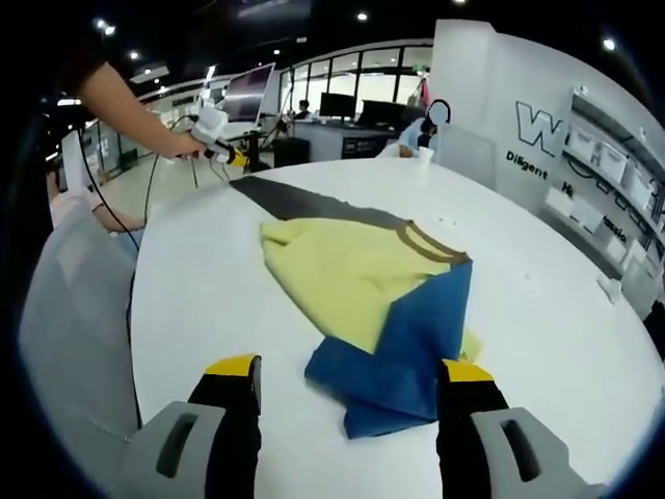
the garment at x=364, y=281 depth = 270 millimeters.
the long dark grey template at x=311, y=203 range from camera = 441 millimeters.
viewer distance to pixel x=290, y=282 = 255 millimeters.
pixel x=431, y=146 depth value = 1691 millimeters.
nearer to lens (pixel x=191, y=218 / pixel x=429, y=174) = Pixel x=191, y=218.
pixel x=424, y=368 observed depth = 170 millimeters.
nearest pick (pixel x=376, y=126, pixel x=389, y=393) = Pixel x=389, y=393.
